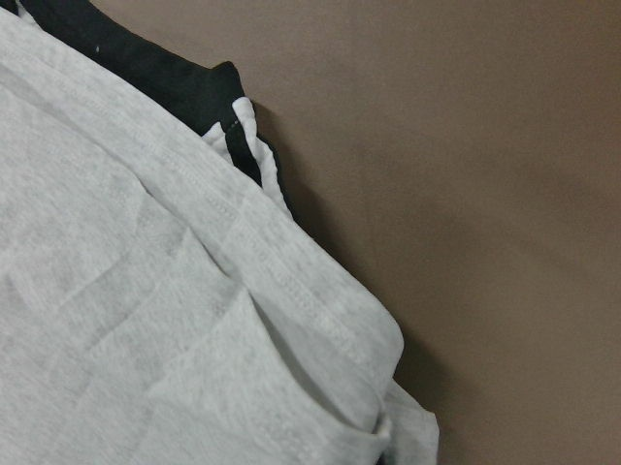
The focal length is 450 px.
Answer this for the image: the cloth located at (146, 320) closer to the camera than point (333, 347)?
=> no
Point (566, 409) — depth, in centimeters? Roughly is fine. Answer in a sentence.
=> In camera coordinates, point (566, 409) has a depth of 19cm.
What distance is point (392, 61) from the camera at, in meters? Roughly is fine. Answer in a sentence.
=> In camera coordinates, point (392, 61) has a depth of 0.20m.
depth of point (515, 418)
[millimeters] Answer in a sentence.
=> The camera is separated from point (515, 418) by 198mm.
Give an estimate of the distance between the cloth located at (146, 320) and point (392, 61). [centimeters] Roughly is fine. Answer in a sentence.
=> Point (392, 61) lies at a distance from the cloth located at (146, 320) of about 17cm.
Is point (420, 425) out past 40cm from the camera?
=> no
